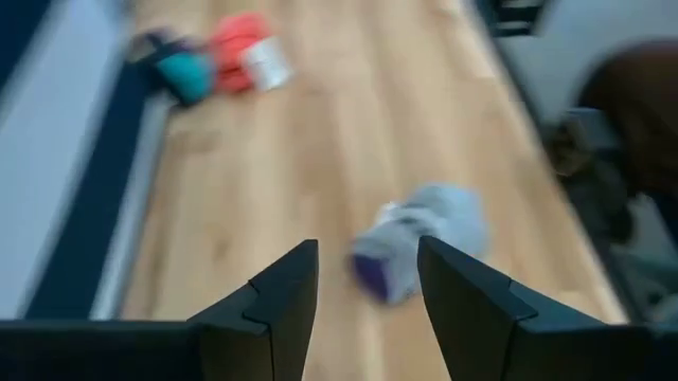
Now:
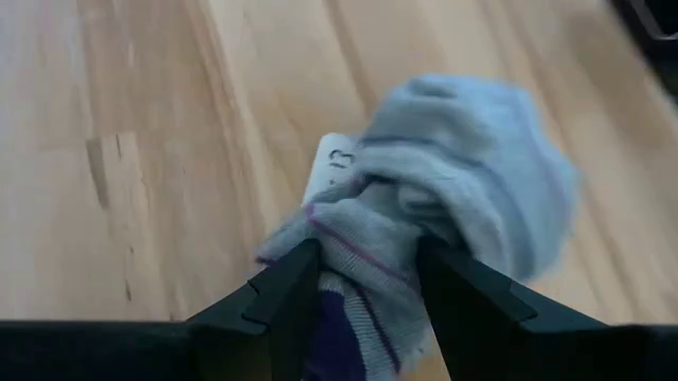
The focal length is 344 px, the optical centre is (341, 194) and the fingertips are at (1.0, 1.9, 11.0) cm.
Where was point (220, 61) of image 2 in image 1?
[345, 166]
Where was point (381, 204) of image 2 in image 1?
[405, 232]
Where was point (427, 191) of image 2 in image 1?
[427, 227]
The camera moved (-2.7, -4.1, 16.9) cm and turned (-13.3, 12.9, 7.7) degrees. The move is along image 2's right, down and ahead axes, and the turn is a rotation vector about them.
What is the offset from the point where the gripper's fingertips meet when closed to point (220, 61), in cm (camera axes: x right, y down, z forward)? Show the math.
Match in image 1: (345, 166)
Lens distortion: small
Corrected for the turn = (345, 166) rotated by (13.3, -12.9, -7.7) degrees = (255, 86)
Disparity in x = 255 - 220 = 35 px
Pixels from centre = 255 - 341 = -86 px
Depth = (focal length * move right - pixels from centre * move ahead) / disparity = (344 * (-2.7) - (-86) * 16.9) / 35 = (-928.8 - (-1453.4)) / 35 = 524.6 / 35 = 15.0 cm
Right of the camera = (x - centre x) * depth / focal length = (220 - 341) * 15.0 / 344 = -5.3 cm
Down from the camera = (y - centre y) * depth / focal length = (61 - 194) * 15.0 / 344 = -5.8 cm
Offset = (right, down, depth) - fingertips = (-5.3, -5.8, 15.0) - (1.0, 1.9, 11.0) = (-6.3, -7.7, 4.0) cm
Between the fingers? no
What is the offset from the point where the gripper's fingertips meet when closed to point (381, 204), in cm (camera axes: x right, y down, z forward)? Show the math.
Match in image 1: (405, 232)
Lens distortion: small
Corrected for the turn = (405, 232) rotated by (13.3, -12.9, -7.7) degrees = (326, 148)
Disparity in y = 148 - 204 = -56 px
Pixels from centre = 148 - 194 = -46 px
Depth = (focal length * move down - pixels from centre * move ahead) / disparity = (344 * (-4.1) - (-46) * 16.9) / (-56) = (-1410.4 - (-777.4)) / (-56) = -633 / (-56) = 11.3 cm
Right of the camera = (x - centre x) * depth / focal length = (381 - 341) * 11.3 / 344 = 1.3 cm
Down from the camera = (y - centre y) * depth / focal length = (204 - 194) * 11.3 / 344 = 0.3 cm
Offset = (right, down, depth) - fingertips = (1.3, 0.3, 11.3) - (1.0, 1.9, 11.0) = (0.3, -1.6, 0.3) cm
Between the fingers? maybe
